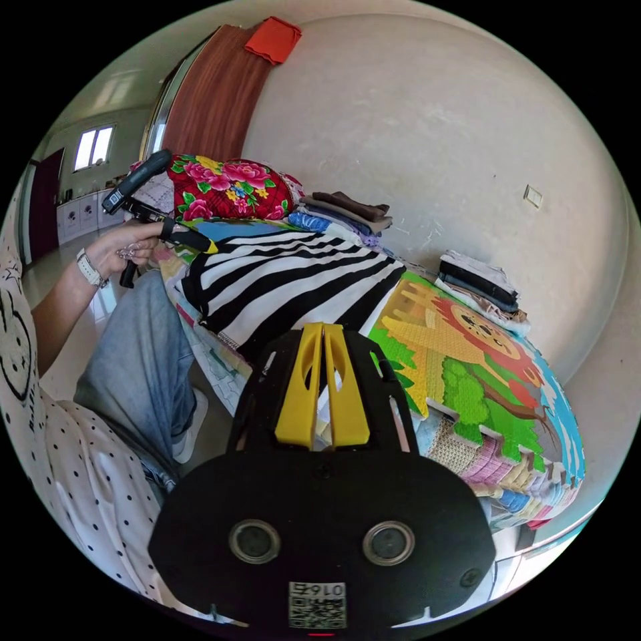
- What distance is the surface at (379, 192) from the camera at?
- Roughly 947mm from the viewpoint.
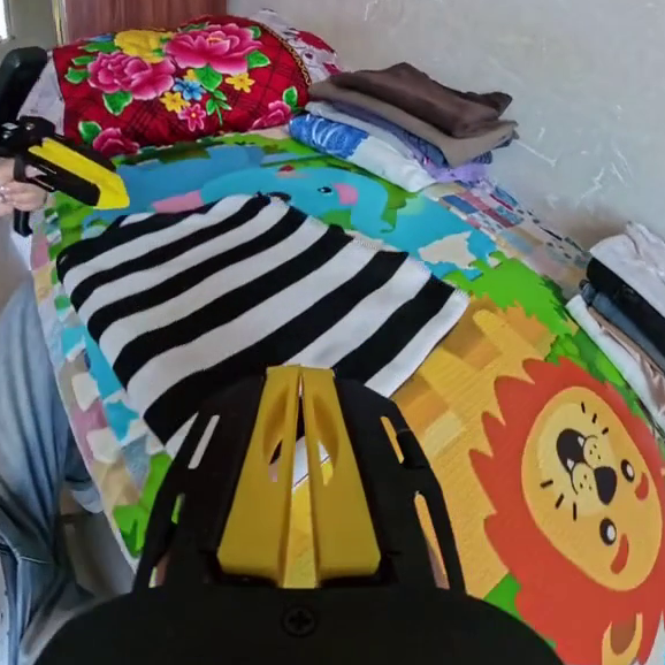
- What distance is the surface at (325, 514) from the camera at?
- Roughly 65mm from the viewpoint.
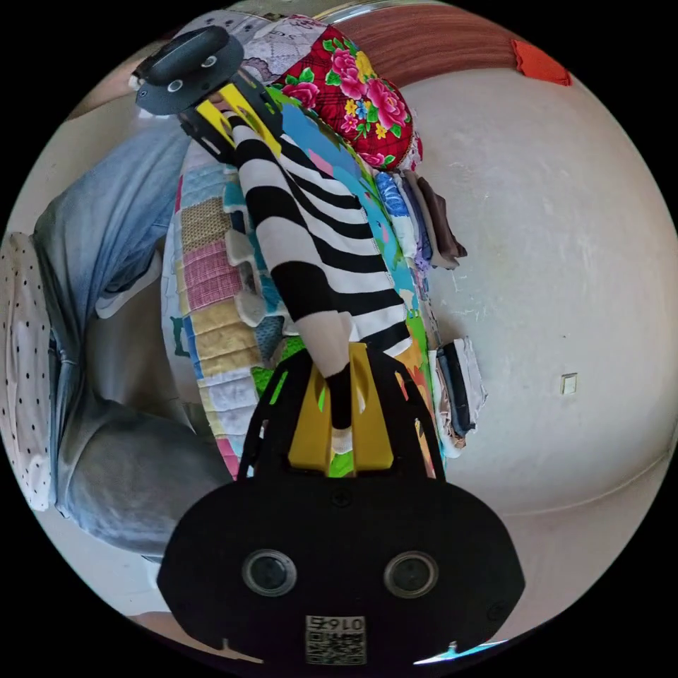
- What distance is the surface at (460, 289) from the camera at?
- Roughly 941mm from the viewpoint.
